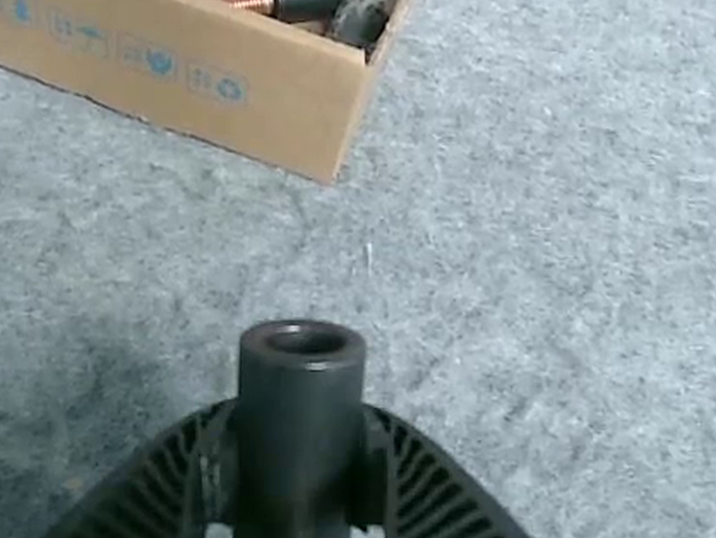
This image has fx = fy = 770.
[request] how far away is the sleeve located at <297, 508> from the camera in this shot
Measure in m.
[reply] 0.115 m, roughly.
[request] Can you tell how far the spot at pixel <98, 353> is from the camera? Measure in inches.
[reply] Roughly 7.8 in.
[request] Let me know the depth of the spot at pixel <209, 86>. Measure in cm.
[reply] It's about 23.2 cm away.
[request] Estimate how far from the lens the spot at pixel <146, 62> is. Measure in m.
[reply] Roughly 0.232 m from the viewpoint.
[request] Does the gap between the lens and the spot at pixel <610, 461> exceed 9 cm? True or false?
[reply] true
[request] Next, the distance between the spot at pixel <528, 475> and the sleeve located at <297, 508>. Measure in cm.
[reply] Estimated: 10.5 cm.
